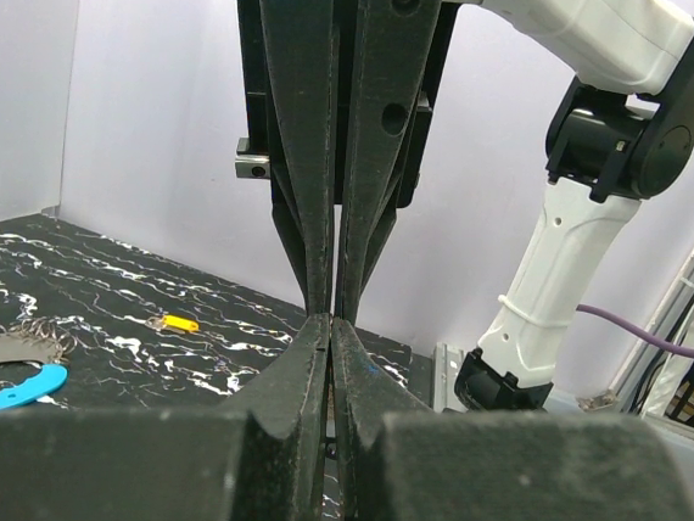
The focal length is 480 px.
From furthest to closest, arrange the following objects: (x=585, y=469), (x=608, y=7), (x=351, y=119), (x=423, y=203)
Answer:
(x=423, y=203) → (x=608, y=7) → (x=351, y=119) → (x=585, y=469)

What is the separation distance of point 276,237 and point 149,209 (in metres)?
0.243

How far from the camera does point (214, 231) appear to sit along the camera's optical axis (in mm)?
833

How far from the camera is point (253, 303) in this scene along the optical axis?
766mm

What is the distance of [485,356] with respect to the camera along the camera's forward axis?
1.591 feet

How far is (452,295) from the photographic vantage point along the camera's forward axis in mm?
789

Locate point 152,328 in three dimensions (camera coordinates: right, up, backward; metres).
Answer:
(-0.253, -0.088, -0.613)

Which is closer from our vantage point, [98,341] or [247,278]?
[98,341]

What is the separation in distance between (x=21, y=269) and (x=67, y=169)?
0.284 m

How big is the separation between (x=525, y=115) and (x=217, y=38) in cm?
48.4

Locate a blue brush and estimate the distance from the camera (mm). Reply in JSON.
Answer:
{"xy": [10, 392], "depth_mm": 438}

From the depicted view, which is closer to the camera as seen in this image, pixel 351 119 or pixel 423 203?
pixel 351 119

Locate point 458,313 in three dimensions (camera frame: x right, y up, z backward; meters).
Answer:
(0.185, -0.088, -0.796)

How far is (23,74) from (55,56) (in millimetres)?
68

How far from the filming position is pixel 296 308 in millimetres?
796

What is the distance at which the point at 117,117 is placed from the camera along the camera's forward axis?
0.813 metres

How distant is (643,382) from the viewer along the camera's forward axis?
0.738m

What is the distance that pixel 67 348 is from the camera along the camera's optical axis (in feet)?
1.729
